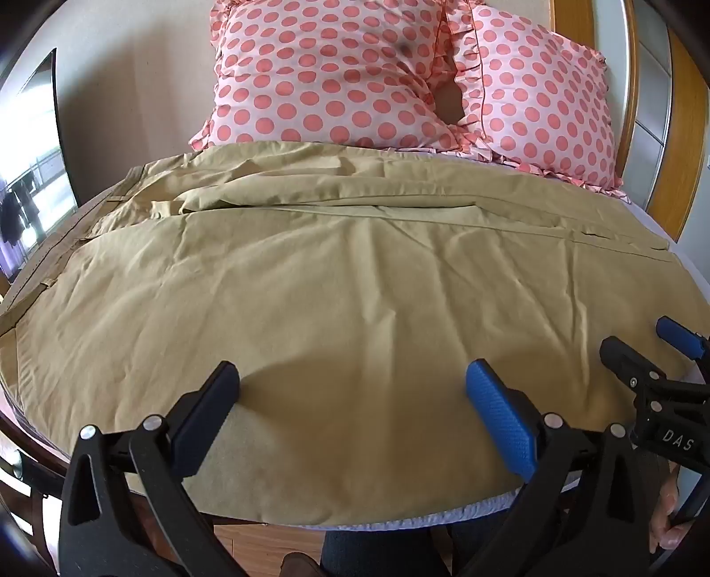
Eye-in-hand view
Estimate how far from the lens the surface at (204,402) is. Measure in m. ~0.076 metres
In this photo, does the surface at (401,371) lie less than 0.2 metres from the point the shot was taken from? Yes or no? Yes
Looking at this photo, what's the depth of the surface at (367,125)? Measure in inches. ~13.9 inches
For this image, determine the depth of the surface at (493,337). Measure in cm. ~12.8 centimetres
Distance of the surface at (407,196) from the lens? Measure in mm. ~217 millimetres
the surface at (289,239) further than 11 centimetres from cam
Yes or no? Yes
